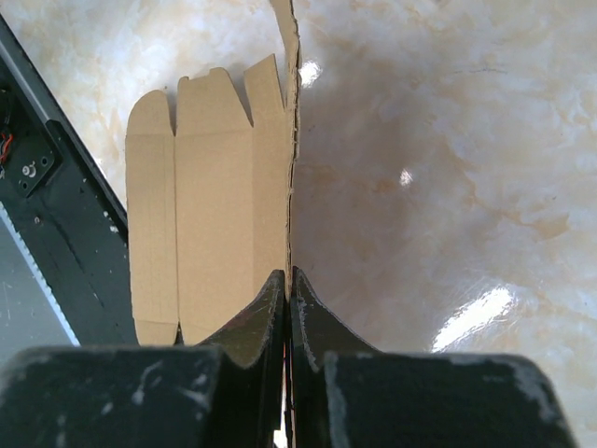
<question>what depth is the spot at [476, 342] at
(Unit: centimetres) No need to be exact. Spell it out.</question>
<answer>twenty-six centimetres</answer>
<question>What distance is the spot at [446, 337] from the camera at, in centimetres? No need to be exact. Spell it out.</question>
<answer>twenty-six centimetres</answer>
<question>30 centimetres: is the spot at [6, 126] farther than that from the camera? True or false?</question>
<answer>true</answer>
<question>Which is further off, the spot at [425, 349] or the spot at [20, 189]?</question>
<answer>the spot at [20, 189]</answer>
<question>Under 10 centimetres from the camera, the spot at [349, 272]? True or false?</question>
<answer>false</answer>
